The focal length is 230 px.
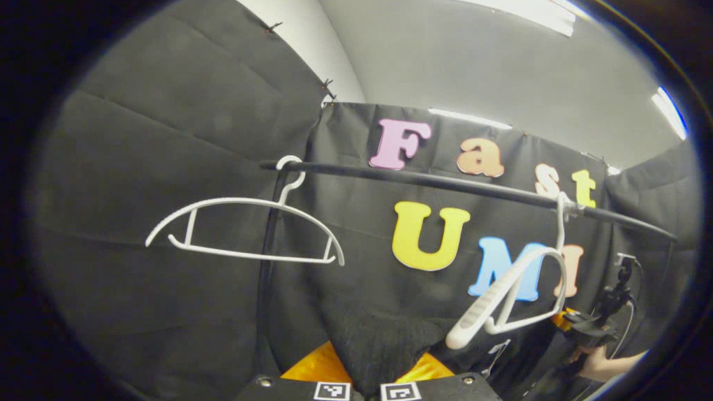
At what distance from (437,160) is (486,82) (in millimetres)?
1929

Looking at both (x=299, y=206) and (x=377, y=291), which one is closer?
(x=377, y=291)

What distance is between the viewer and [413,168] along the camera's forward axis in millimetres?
1087

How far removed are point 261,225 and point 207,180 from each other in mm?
352

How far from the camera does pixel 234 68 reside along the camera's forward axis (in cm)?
69.9

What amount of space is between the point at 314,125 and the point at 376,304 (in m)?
1.175

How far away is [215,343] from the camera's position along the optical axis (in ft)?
2.037

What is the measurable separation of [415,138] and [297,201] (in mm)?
728

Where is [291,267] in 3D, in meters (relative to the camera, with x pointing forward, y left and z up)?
(0.927, 0.295, -0.339)

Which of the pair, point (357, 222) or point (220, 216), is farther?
point (357, 222)

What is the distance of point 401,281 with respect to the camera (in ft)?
2.748

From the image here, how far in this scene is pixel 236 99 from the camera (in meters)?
0.756

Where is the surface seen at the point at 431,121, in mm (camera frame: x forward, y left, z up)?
(1194, -435, 542)

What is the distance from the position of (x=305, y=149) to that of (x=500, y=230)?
1.126 m

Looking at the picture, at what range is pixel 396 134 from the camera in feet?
3.903

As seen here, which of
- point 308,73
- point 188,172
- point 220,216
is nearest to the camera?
point 188,172

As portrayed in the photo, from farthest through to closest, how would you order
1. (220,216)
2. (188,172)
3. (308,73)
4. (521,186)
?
(308,73) → (521,186) → (220,216) → (188,172)

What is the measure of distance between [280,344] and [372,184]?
3.307ft

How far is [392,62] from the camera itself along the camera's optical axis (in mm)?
2259

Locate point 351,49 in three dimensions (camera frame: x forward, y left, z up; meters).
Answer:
(2.228, 0.091, 2.196)

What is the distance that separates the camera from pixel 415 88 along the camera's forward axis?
2.593 m

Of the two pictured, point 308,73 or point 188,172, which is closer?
point 188,172

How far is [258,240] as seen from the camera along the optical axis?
915mm
